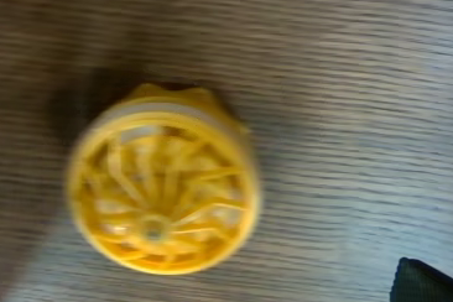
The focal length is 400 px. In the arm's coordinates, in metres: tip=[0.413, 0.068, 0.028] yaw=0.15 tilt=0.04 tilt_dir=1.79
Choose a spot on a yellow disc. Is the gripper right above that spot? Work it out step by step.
Yellow disc: at (163, 183)
Going straight down, the gripper lands at: (196, 236)
Gap right in the image ≈ -0.009 m
Gap up in the image ≈ 0.015 m
Image right, in the arm's axes = (cos(yaw), sin(yaw)) = (cos(0.15), sin(0.15)) = (0.989, 0.149)
Image up, in the arm's axes = (-sin(yaw), cos(yaw)) = (-0.149, 0.989)
Move = gap right · image right + gap up · image up = -0.009 · (0.989, 0.149) + 0.015 · (-0.149, 0.989) = (-0.011, 0.013) m
New position = tip + move = (0.413, 0.068) + (-0.011, 0.013) = (0.402, 0.081) m
Distance to move = √((-0.011)² + 0.013²) = 0.017 m
Lined up (within 0.02 m)? 0.017 < 0.02, so yes
